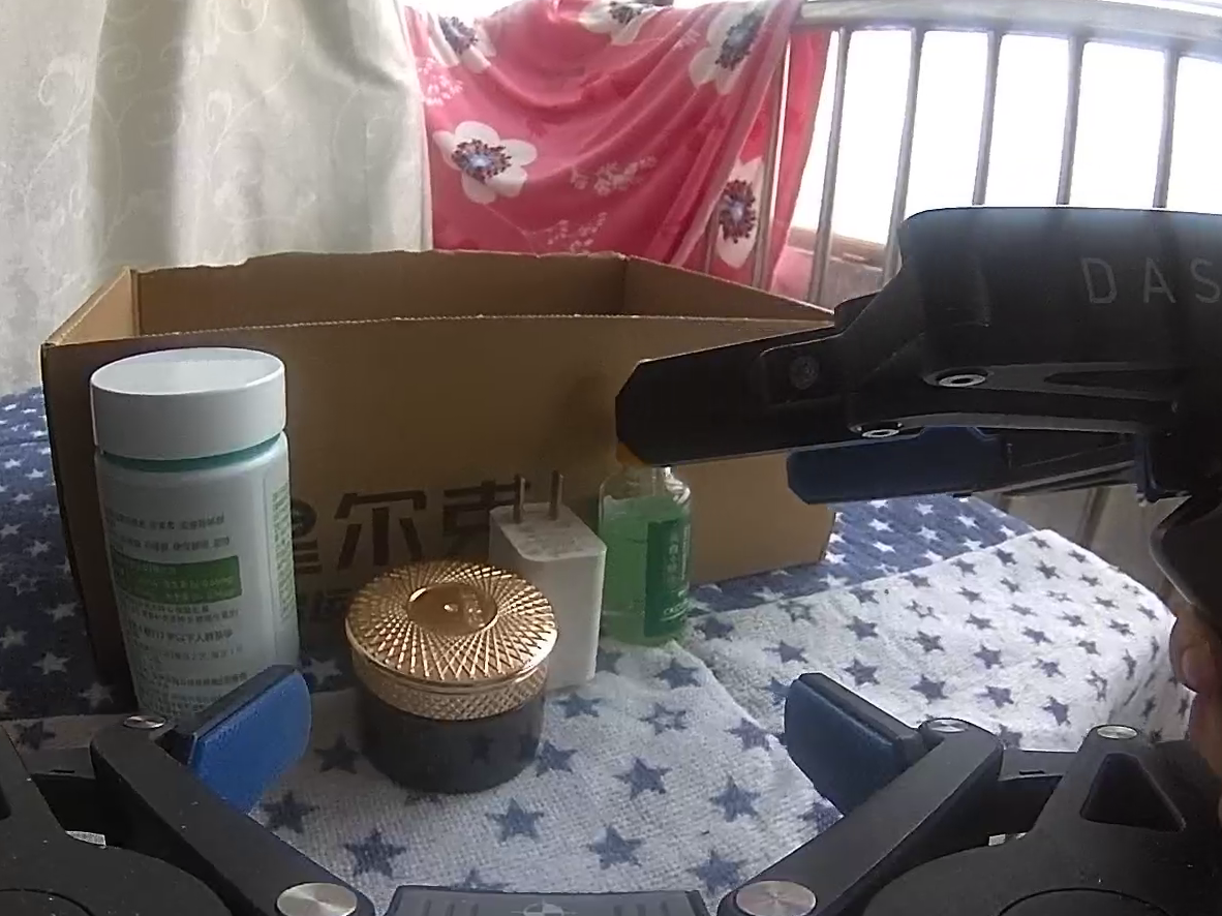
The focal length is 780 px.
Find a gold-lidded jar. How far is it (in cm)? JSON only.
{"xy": [450, 643], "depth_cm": 19.0}
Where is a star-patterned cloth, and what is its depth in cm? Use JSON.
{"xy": [662, 779], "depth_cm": 20.4}
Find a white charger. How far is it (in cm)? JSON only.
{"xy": [542, 540], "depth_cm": 23.6}
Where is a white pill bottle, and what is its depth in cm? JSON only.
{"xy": [191, 424], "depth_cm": 15.8}
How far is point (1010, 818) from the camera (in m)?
0.079
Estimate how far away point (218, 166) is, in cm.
95.7
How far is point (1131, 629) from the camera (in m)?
0.288
